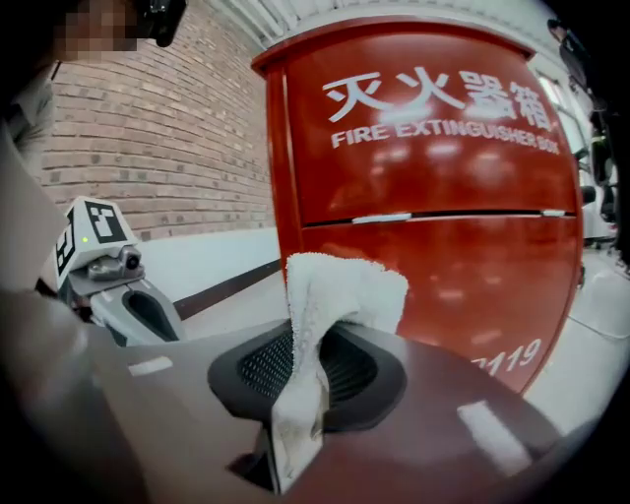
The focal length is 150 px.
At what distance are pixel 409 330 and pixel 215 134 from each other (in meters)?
1.13

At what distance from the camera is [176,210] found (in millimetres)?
519

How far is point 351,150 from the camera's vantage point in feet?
0.30

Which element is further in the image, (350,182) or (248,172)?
(248,172)

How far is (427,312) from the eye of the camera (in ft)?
0.29

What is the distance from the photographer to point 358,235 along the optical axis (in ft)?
0.33

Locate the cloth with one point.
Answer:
(329,295)

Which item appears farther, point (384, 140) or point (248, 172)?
point (248, 172)

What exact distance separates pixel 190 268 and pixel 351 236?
0.73 m

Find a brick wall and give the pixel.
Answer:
[167,127]

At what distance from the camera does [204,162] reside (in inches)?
24.82

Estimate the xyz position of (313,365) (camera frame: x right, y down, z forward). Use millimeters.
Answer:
(1, 78, 82)

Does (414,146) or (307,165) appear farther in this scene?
(307,165)

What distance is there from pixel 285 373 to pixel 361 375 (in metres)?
0.05

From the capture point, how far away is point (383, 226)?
0.09m

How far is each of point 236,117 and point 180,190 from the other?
707mm

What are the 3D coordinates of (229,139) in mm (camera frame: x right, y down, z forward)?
(-532, -691, 766)

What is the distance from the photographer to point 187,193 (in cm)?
56.2

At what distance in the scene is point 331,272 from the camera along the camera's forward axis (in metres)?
0.09
